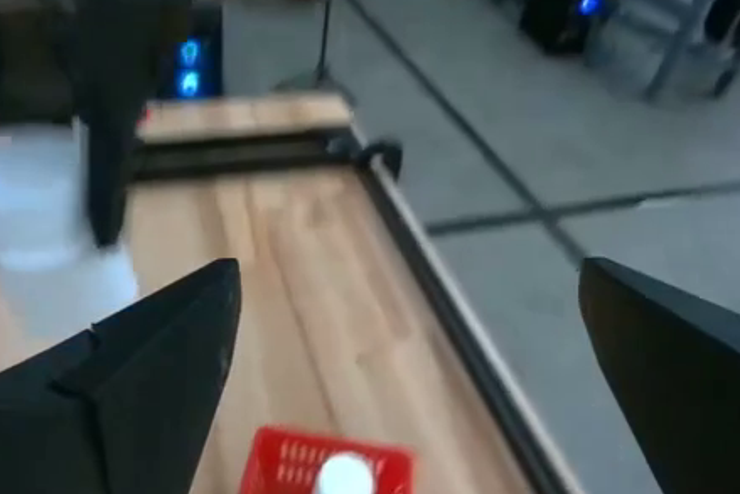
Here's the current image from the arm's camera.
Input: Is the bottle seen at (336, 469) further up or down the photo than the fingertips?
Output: down
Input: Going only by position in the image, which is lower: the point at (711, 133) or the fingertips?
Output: the fingertips
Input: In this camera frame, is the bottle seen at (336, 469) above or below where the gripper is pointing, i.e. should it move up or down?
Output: down
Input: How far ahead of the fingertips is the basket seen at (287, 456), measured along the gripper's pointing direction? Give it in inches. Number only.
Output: 8
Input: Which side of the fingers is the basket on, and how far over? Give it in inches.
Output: left by 3
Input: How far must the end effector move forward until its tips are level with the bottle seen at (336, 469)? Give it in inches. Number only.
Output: 7
